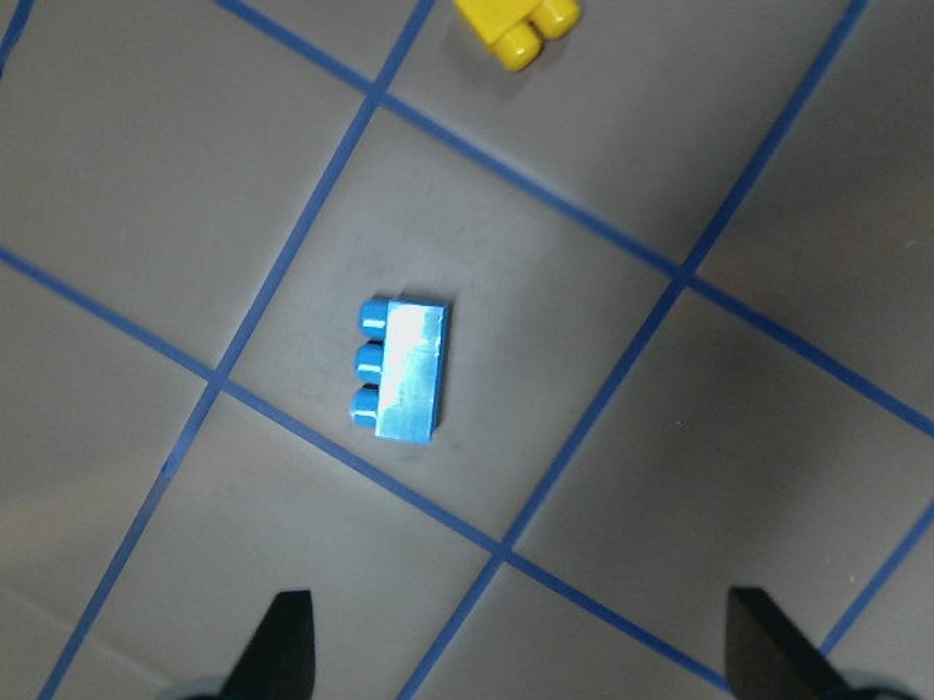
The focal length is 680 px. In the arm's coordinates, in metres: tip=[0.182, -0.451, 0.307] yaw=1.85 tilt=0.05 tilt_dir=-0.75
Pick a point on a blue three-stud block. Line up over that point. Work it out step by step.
Blue three-stud block: pixel (402, 372)
Going straight down, the gripper lands at: (511, 371)
Error right in the picture ~ -0.071 m
Error up in the picture ~ 0.006 m
Picture right, in the arm's axes = (cos(yaw), sin(yaw)) = (cos(1.85), sin(1.85)) = (-0.276, 0.961)
Picture up, in the arm's axes = (-sin(yaw), cos(yaw)) = (-0.961, -0.276)
Move = error right * picture right + error up * picture up = -0.071 * (-0.276, 0.961) + 0.006 * (-0.961, -0.276) = (0.014, -0.070) m
Goal = tip + move = (0.182, -0.451) + (0.014, -0.070) = (0.196, -0.521) m
Distance to move = sqrt(0.014**2 + (-0.070)**2) = 0.071 m
Lined up to begin with (within 0.02 m)? 0.071 >= 0.02, so no
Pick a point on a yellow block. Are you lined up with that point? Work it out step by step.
Yellow block: pixel (518, 22)
Going straight down, the gripper lands at: (511, 371)
Error right in the picture ~ 0.009 m
Error up in the picture ~ 0.222 m
Picture right, in the arm's axes = (cos(yaw), sin(yaw)) = (cos(1.85), sin(1.85)) = (-0.276, 0.961)
Picture up, in the arm's axes = (-sin(yaw), cos(yaw)) = (-0.961, -0.276)
Move = error right * picture right + error up * picture up = 0.009 * (-0.276, 0.961) + 0.222 * (-0.961, -0.276) = (-0.216, -0.053) m
Goal = tip + move = (0.182, -0.451) + (-0.216, -0.053) = (-0.034, -0.504) m
Distance to move = sqrt((-0.216)**2 + (-0.053)**2) = 0.222 m
Lined up (within 0.02 m)? 0.222 >= 0.02, so no
